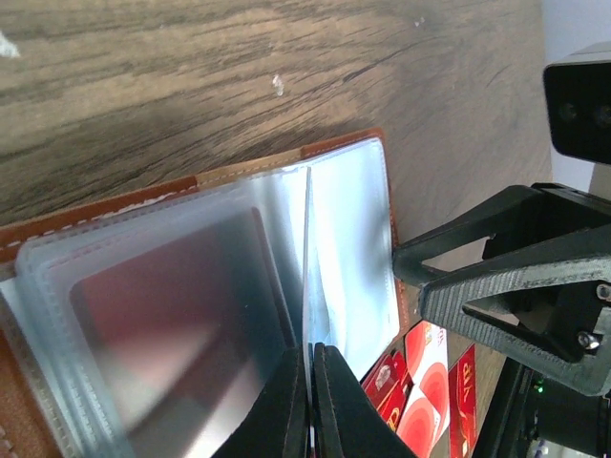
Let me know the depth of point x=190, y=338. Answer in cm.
9.5

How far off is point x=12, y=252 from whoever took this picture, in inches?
2.8

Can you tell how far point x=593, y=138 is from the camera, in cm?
15.7

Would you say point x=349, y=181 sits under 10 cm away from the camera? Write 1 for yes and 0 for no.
0

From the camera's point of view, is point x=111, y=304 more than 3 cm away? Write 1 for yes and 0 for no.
1

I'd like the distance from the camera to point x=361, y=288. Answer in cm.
15.1

